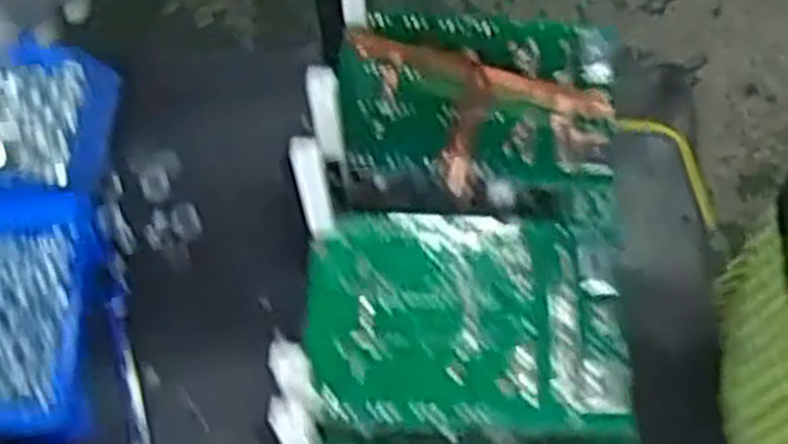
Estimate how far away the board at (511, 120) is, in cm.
57.4
